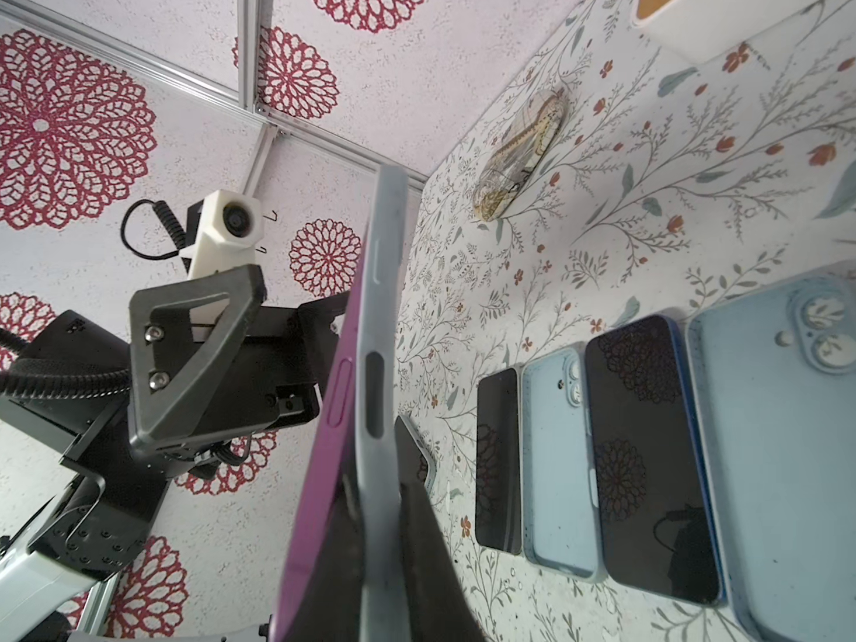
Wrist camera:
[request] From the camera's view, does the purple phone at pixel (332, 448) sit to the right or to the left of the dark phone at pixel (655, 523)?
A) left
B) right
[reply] A) left
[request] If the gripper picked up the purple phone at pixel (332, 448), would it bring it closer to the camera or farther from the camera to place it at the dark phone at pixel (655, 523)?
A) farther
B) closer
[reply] A) farther
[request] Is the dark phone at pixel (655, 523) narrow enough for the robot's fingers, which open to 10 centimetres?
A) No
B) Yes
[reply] B) Yes
